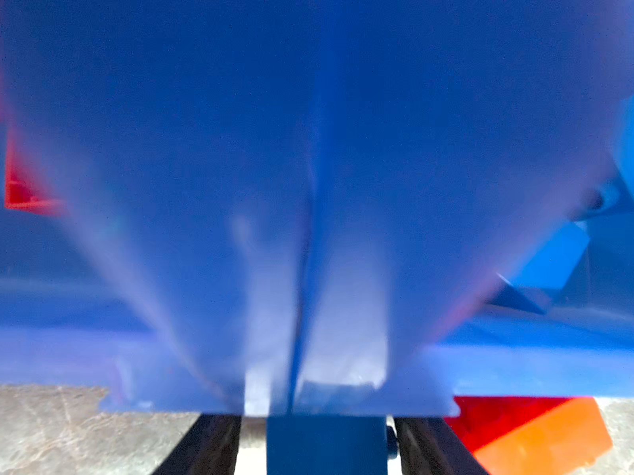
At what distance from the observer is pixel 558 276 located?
0.091 metres

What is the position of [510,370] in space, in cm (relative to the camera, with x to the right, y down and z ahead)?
(4.7, 3.1, 6.5)

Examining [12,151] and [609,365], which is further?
[12,151]

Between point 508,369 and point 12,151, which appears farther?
point 12,151

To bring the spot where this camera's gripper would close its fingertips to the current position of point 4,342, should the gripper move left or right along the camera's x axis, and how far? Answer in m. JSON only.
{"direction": "left", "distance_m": 0.066}

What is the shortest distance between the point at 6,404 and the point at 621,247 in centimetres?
25.8

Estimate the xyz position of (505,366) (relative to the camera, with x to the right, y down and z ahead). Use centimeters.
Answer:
(4.6, 3.0, 6.5)

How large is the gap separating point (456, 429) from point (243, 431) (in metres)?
0.083

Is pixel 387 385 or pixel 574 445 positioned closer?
pixel 387 385

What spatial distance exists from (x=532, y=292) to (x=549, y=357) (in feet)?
0.097

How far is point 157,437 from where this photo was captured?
0.108 meters

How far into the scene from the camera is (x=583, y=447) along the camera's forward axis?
90mm

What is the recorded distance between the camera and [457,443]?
64 millimetres

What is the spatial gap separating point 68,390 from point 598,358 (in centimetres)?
17.7

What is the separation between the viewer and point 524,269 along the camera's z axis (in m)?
0.090

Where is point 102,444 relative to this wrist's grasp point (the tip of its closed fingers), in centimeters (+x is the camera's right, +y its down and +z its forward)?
(-8.5, 2.7, 1.0)

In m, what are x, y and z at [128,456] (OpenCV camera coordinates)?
(-0.075, 0.081, 0.106)

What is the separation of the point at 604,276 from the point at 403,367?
12.1 cm

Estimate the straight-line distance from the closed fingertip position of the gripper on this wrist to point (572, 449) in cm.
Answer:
8.8

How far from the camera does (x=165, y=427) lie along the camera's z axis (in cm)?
10.8

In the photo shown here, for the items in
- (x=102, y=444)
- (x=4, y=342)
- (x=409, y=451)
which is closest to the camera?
(x=4, y=342)

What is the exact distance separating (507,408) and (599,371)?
4.0cm

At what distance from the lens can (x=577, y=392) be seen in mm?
67

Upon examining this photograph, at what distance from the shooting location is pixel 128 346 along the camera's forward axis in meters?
0.058

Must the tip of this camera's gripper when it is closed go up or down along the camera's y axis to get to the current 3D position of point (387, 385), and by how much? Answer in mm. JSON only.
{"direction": "up", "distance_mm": 17}

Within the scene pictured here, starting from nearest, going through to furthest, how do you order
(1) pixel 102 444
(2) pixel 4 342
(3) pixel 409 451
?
(2) pixel 4 342, (3) pixel 409 451, (1) pixel 102 444

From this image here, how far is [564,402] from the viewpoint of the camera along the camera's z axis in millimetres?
91
